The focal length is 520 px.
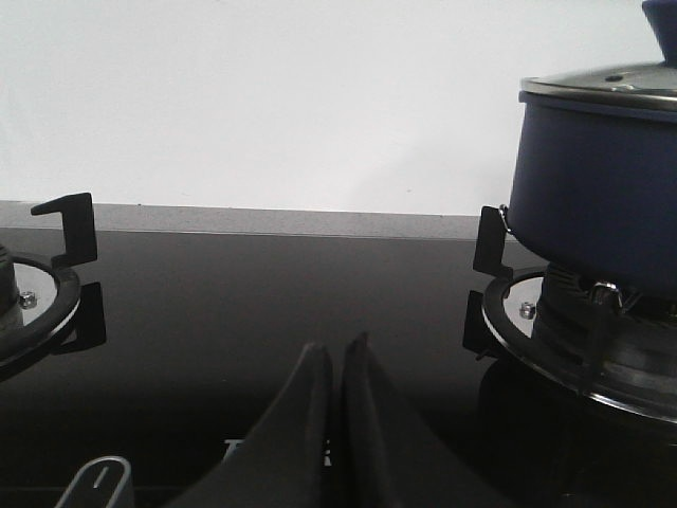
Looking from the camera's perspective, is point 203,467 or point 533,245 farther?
point 533,245

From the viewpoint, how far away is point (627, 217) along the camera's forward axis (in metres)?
0.239

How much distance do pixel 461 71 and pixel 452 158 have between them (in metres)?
0.087

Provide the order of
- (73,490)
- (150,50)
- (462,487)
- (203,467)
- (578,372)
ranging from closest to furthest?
1. (462,487)
2. (73,490)
3. (203,467)
4. (578,372)
5. (150,50)

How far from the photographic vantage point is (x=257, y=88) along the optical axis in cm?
51.7

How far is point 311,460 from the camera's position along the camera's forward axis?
7.1 cm

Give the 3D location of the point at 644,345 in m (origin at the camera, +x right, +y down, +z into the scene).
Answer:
(0.154, 0.057, 0.266)

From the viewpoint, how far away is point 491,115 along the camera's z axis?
0.539 meters

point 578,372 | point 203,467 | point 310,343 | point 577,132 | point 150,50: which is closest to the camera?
point 203,467

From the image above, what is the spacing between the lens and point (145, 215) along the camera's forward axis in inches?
20.52

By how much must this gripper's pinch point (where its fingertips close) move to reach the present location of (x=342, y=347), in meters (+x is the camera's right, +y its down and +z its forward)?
(0.002, 0.036, 0.199)

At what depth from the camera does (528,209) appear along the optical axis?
291mm

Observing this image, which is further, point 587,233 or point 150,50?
point 150,50

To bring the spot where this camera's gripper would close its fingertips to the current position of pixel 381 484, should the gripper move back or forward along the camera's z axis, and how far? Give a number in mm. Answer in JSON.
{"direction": "back", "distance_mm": 50}

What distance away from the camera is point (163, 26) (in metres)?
0.494

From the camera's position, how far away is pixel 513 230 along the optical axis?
0.308 m

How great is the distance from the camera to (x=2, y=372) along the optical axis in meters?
0.276

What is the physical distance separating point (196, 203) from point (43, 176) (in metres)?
0.153

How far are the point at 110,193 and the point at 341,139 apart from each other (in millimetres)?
247

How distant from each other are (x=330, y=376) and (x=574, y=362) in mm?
219

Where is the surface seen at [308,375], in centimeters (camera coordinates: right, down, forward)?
(-0.6, 2.6, 9.7)

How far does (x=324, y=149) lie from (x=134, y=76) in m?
0.196

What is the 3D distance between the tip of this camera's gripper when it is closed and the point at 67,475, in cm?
16.3

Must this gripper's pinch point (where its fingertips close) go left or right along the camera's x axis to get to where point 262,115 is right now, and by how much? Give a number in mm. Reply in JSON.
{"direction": "left", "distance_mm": 76}

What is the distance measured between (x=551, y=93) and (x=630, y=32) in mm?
349

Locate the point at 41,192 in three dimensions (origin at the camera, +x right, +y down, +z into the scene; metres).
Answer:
(-0.307, -0.042, 0.544)
